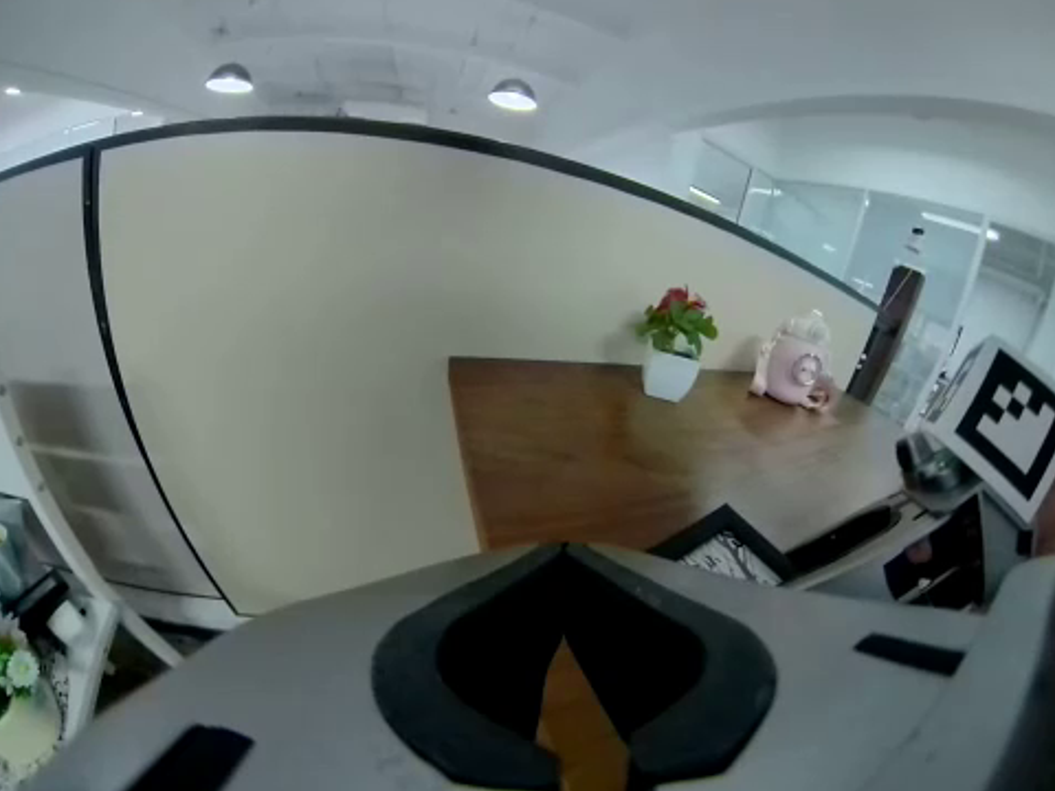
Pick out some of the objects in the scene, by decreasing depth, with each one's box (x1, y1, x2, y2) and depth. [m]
1. pink piggy bank: [749, 312, 833, 409], 0.503 m
2. potted red flower: [637, 288, 719, 402], 0.406 m

